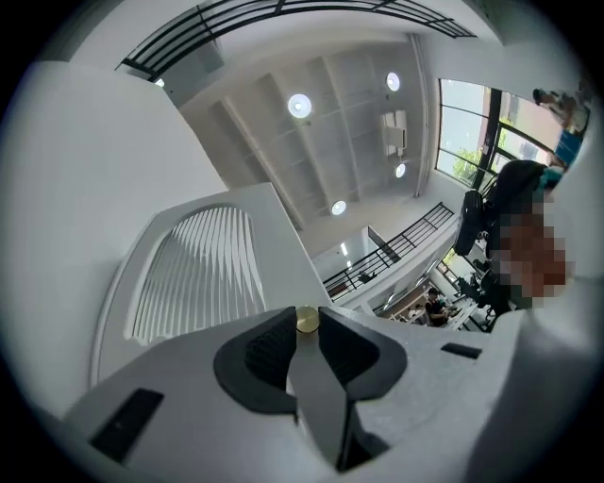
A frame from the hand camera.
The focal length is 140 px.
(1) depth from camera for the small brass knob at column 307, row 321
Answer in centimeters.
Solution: It's about 10.1 cm away.
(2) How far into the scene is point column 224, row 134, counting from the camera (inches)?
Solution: The depth is 122.3 in.
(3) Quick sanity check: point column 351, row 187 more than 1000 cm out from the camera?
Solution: No
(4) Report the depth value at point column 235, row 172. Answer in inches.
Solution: Its depth is about 154.4 in.
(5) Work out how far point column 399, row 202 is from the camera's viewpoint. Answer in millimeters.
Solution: Maybe 5826 mm.
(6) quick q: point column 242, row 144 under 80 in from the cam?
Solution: No
